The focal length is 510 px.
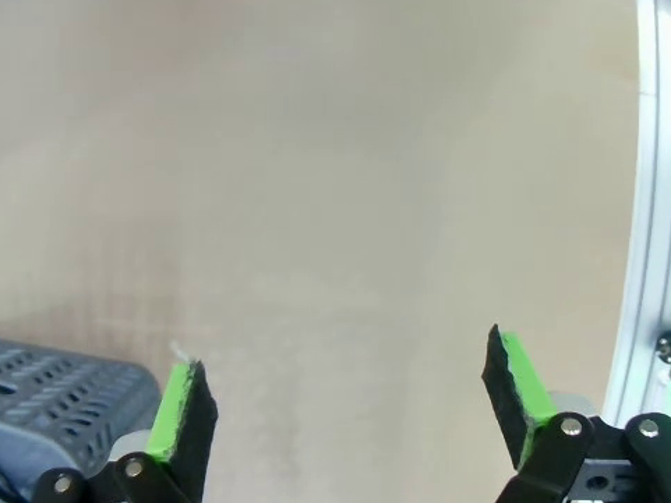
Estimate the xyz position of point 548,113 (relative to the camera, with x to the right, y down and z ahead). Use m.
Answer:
(0.131, -0.085, 0.285)

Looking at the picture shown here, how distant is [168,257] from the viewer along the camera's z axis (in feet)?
1.012

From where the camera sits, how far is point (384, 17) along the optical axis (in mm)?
281

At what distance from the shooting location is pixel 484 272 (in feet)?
0.986

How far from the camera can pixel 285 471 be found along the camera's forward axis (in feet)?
1.073

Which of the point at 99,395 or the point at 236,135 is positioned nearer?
the point at 99,395

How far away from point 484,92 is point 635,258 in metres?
0.277

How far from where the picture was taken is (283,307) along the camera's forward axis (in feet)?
1.015

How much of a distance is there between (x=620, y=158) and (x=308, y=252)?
208 millimetres

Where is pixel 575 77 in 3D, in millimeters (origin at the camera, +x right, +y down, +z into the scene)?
(150, -109, 280)

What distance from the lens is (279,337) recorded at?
12.31 inches

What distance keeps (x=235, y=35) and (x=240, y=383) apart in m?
0.220

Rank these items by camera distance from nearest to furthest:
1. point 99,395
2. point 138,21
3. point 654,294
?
point 99,395, point 138,21, point 654,294

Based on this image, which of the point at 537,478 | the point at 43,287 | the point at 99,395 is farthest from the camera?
the point at 43,287

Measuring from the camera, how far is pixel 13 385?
0.249 metres

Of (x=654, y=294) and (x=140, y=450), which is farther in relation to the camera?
(x=654, y=294)

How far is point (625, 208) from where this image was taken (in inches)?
11.44

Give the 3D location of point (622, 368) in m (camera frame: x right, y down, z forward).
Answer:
(0.294, 0.123, 0.455)

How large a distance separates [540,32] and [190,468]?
30.0cm

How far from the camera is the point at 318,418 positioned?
32.0 cm

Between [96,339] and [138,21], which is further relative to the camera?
[96,339]

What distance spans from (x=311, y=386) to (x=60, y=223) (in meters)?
0.200

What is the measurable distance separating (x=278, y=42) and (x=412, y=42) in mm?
81
